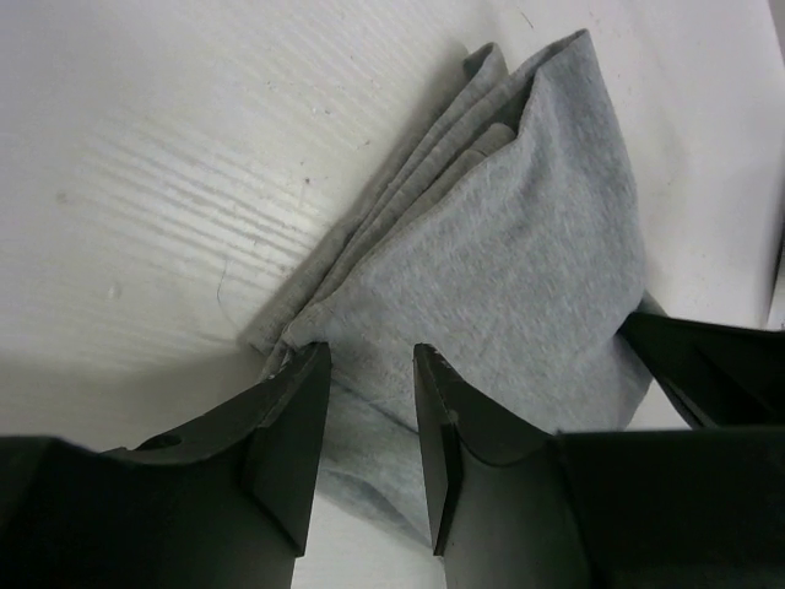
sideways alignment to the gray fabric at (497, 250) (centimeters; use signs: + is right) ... +5.0
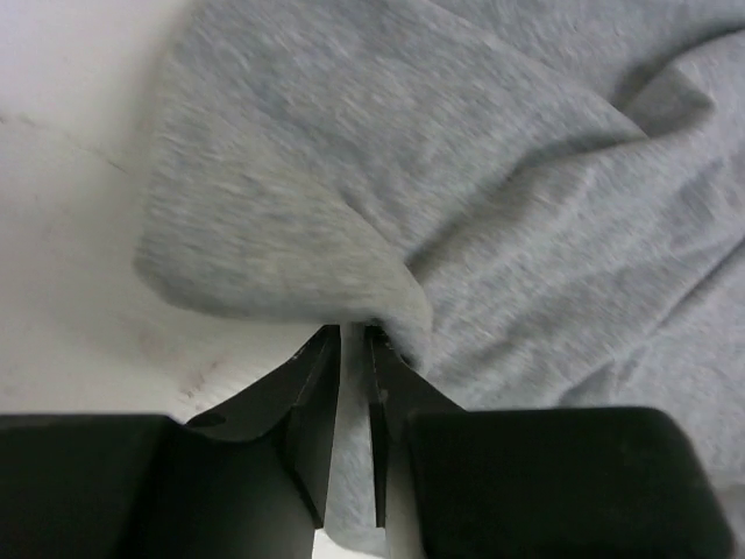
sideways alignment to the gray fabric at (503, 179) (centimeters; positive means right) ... +5.8
